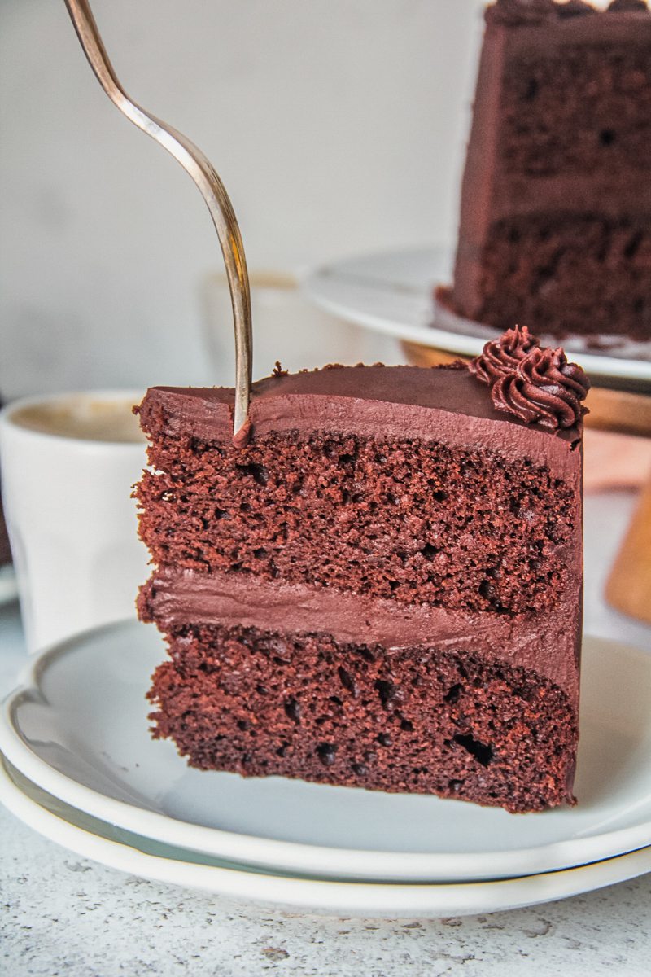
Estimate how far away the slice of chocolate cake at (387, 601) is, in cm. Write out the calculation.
Opposite edges: (513, 329), (513, 813)
Physical size: about 11.6 cm
Size in the image = 813 - 329 = 484 px
Focal length: about 2250 px
Depth = focal length * physical size / size in the image = 2250 * 11.6 / 484 = 53.9 cm
